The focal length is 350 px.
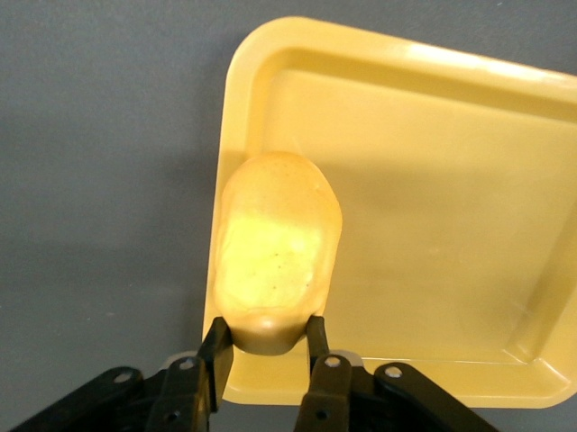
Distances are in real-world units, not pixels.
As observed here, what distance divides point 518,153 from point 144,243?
0.273 metres

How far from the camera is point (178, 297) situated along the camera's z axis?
261 mm

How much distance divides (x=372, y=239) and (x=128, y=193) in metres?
0.173

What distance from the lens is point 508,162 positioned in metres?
0.251

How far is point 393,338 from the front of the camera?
29.7 cm

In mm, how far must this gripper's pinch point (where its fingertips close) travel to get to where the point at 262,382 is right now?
119

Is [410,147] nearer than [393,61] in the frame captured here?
No

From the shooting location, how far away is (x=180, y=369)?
11.5cm

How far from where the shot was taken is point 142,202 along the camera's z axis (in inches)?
9.11

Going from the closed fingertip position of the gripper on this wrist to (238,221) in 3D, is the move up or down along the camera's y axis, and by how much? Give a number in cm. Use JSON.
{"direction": "up", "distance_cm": 6.1}

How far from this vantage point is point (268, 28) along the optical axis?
178mm

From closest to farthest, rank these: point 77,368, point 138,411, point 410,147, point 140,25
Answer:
point 138,411
point 140,25
point 410,147
point 77,368

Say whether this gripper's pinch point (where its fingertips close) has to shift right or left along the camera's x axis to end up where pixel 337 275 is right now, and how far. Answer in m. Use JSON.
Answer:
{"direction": "right", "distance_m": 0.046}

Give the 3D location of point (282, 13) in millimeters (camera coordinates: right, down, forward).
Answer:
(-5, -120, 201)

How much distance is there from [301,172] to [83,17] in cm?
15.3

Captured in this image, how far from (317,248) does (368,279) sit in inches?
5.52

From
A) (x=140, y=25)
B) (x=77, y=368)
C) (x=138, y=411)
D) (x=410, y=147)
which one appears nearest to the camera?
(x=138, y=411)

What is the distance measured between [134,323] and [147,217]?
0.088 metres

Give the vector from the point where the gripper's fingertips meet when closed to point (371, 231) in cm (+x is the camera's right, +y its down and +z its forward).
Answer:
(7.0, -5.3, 9.3)

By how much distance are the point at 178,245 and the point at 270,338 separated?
0.128 metres

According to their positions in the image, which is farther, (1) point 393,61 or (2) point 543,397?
(2) point 543,397

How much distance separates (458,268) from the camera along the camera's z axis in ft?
0.917

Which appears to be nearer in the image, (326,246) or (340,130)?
(326,246)

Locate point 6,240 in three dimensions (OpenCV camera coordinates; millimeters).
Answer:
(-189, 14, 230)

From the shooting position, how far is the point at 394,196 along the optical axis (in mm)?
250

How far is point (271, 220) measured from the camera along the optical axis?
0.145 m

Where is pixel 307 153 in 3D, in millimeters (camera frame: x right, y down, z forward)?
(11, -44, 230)
